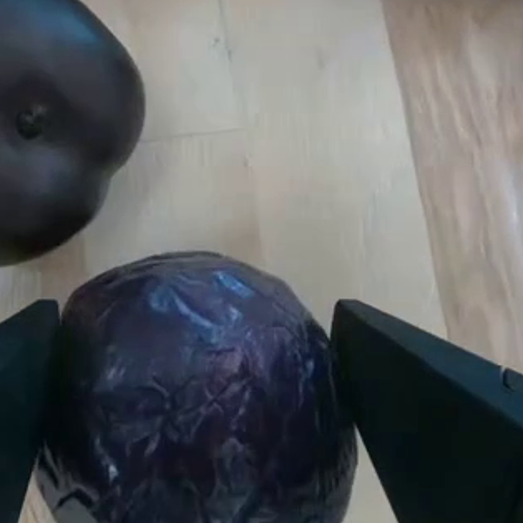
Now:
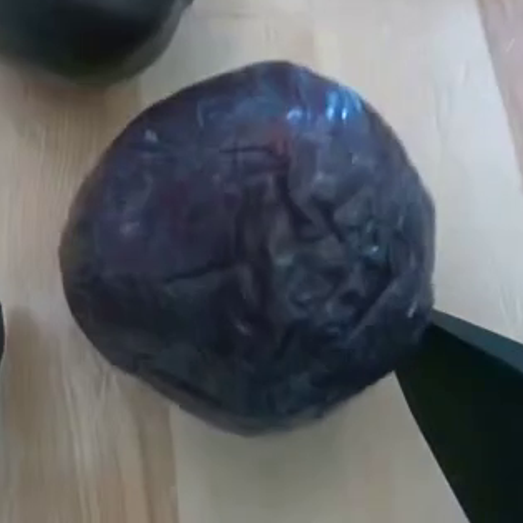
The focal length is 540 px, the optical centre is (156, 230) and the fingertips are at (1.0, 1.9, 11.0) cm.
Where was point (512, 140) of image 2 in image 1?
[430, 252]
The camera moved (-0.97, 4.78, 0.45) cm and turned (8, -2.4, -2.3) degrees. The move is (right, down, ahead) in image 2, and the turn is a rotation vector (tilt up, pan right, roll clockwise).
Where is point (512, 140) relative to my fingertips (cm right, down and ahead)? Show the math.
Match in image 1: (430, 252)
Lens distortion: small
Corrected for the turn = (430, 252) rotated by (-8, 2.4, 2.3) degrees = (461, 342)
Disparity in y = 342 - 140 = 202 px
Pixels from centre = 342 - 230 = 112 px
Depth = (focal length * move down - pixels from centre * move ahead) / disparity = (540 * 4.78 - 112 * 0.45) / 202 = (2581.2 - 50.4) / 202 = 2530.8 / 202 = 12.5 cm
Right of the camera ~ 8.4 cm
Down from the camera ~ -2.1 cm
Offset = (right, down, depth) - fingertips = (8.4, -2.1, 12.5) - (1.0, 1.9, 11.0) = (7.4, -4.0, 1.5) cm
Would the fingertips close on that exact spot? no
